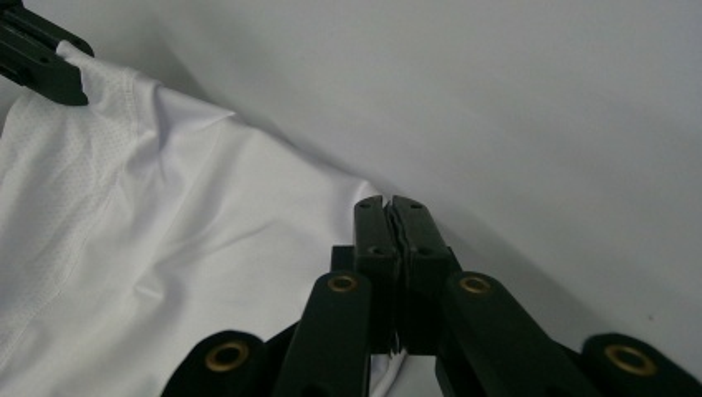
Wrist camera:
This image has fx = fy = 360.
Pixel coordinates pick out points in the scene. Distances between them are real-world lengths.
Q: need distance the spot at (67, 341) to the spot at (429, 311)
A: 0.17 m.
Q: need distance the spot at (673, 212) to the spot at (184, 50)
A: 0.27 m.
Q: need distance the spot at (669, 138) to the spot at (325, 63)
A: 0.15 m.
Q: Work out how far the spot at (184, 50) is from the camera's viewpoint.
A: 0.24 m.
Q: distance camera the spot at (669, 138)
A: 0.12 m.
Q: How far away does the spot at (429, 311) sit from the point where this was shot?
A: 0.08 m.
